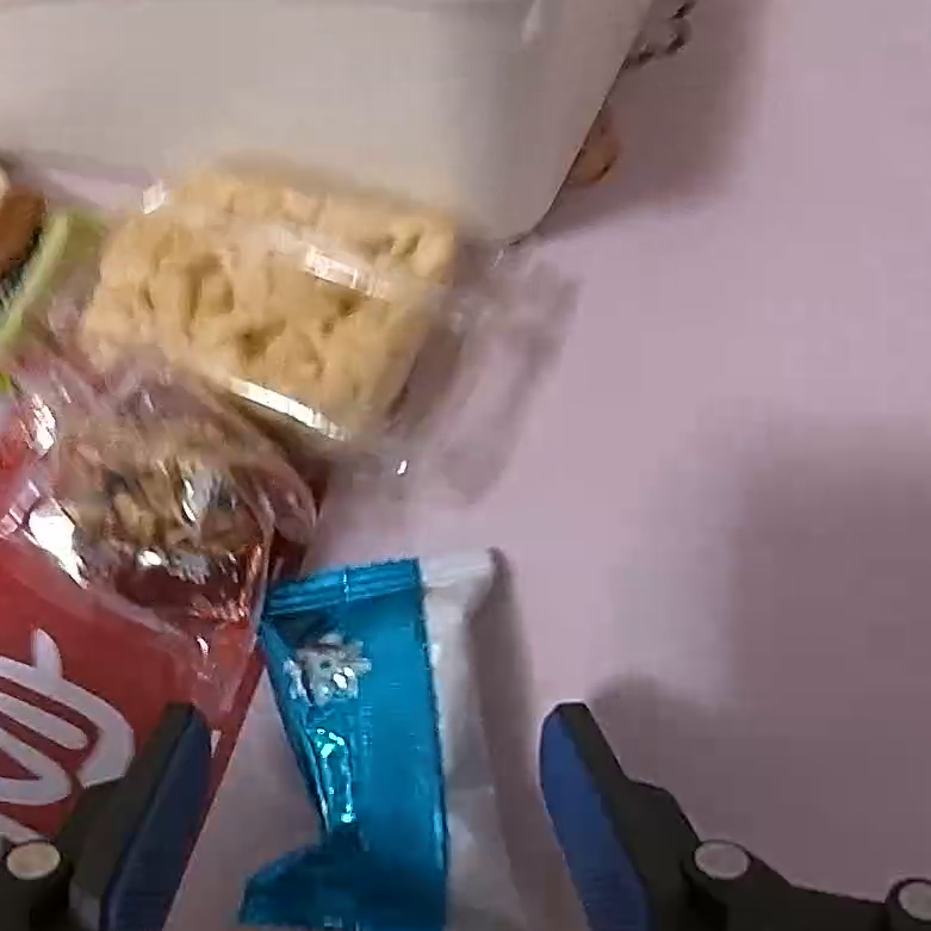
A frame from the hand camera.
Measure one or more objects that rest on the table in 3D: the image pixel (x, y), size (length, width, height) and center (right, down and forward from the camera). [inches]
wrapped nut candy: [157, 498]; [3.2, 1.8, 1.2]; [-2.8, 0.1, 5.6] in

